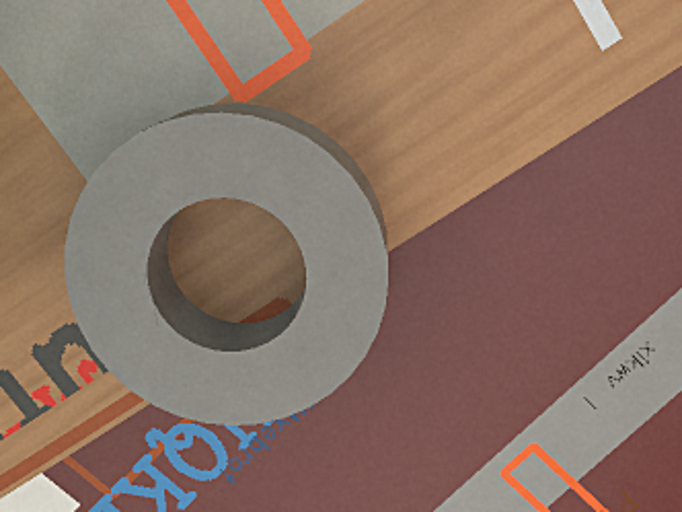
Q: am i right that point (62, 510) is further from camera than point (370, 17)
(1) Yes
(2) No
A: (1) Yes
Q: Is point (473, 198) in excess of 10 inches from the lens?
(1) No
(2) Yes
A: (1) No
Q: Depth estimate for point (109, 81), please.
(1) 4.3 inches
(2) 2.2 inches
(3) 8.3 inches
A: (3) 8.3 inches
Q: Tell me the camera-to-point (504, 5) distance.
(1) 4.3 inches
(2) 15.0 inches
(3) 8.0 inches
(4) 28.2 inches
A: (3) 8.0 inches
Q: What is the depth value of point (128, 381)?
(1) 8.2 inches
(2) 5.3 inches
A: (1) 8.2 inches
